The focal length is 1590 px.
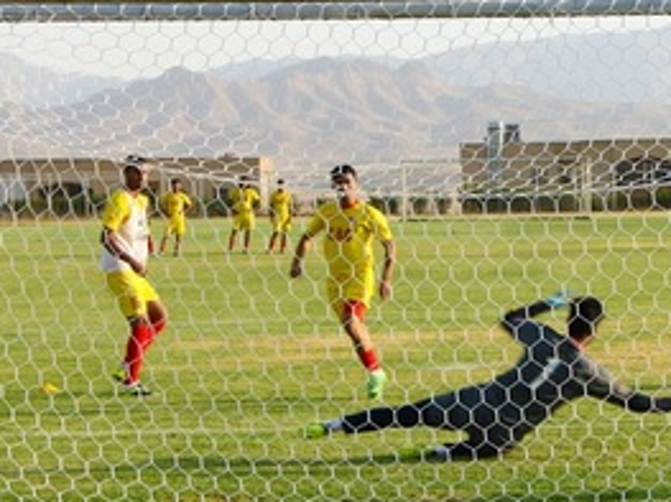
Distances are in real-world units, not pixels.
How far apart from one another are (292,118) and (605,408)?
331cm

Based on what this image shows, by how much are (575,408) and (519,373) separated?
2.30 m

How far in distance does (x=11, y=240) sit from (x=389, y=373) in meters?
5.22

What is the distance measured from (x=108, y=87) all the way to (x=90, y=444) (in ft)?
8.62

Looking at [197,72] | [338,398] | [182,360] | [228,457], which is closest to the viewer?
[197,72]

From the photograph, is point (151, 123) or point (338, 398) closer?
point (151, 123)

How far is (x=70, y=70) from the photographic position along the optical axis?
7.59 m

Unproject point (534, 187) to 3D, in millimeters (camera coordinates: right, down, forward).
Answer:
(1277, -411, 10136)

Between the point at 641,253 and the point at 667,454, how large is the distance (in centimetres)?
1440

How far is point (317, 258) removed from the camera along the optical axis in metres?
29.7

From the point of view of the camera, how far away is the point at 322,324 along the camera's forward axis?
1656 cm

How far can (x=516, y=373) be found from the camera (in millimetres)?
8319

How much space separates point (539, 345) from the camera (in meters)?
8.09

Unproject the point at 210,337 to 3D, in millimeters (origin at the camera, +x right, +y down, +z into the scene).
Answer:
(-1203, 842, 15553)

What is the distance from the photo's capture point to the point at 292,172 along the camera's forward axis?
446 inches

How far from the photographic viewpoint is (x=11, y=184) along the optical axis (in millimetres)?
11304

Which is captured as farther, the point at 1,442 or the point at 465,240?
the point at 465,240

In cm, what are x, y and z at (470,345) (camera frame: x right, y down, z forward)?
(124, 87, 1456)

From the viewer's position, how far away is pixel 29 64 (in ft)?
25.0

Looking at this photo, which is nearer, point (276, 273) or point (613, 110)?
point (613, 110)

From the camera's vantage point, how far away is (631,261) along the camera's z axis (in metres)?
22.6

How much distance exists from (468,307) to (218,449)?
346 inches

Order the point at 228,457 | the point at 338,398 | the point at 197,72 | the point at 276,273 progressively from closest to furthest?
the point at 197,72
the point at 228,457
the point at 338,398
the point at 276,273
